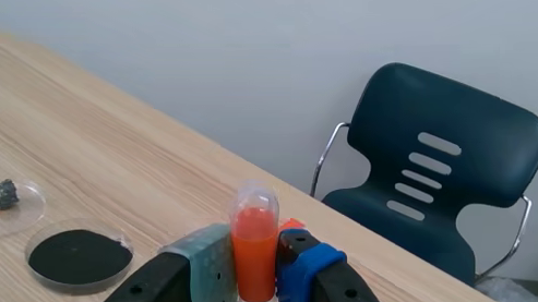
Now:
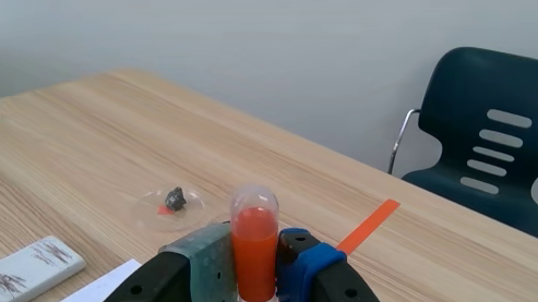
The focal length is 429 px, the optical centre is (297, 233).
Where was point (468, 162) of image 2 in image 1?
[396, 186]
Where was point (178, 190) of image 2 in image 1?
[7, 183]
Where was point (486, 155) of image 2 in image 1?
[414, 179]
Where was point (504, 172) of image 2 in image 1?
[431, 199]
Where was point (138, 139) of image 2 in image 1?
out of view
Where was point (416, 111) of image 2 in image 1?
[345, 125]
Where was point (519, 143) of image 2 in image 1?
[448, 170]
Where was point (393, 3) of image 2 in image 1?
[329, 8]
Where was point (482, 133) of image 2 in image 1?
[412, 156]
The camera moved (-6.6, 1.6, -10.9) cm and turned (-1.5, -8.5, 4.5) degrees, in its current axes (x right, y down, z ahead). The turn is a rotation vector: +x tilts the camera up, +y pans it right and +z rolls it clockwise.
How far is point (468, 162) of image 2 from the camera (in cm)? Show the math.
In image 1: (396, 186)
Lens distortion: small
With the camera's turn undone = (396, 186) rotated by (1.5, 8.5, -4.5) degrees = (462, 162)
Shift in x = 462 - 468 = -6 px, too small to triangulate
Estimated depth: about 121.0 cm
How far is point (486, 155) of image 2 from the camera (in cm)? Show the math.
In image 1: (414, 179)
Lens distortion: small
With the camera's turn undone = (414, 179) rotated by (1.5, 8.5, -4.5) degrees = (481, 152)
Shift in x = 481 - 486 = -5 px, too small to triangulate
Estimated depth: about 116.5 cm
